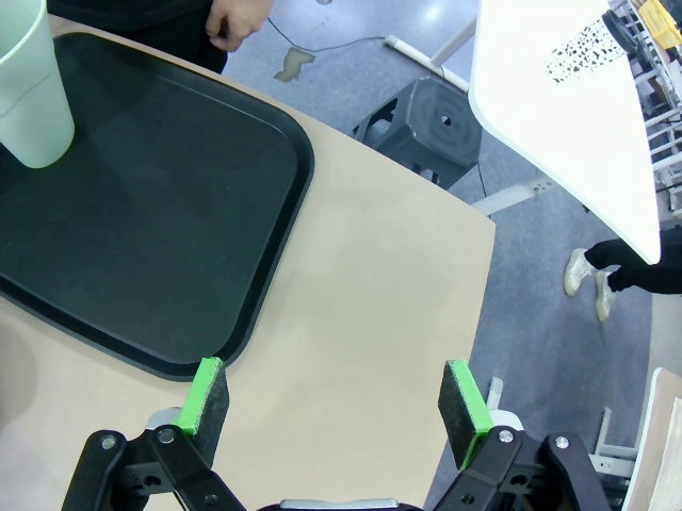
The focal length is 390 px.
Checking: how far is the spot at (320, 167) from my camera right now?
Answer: From where the picture was taken, the spot at (320, 167) is about 14.8 in away.
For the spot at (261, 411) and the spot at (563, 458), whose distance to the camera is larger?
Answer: Seen from the camera, of the spot at (261, 411) and the spot at (563, 458) the further one is the spot at (261, 411).
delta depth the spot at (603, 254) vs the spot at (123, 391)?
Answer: The additional distance from the camera to the spot at (603, 254), beyond the spot at (123, 391), is 54.2 in.
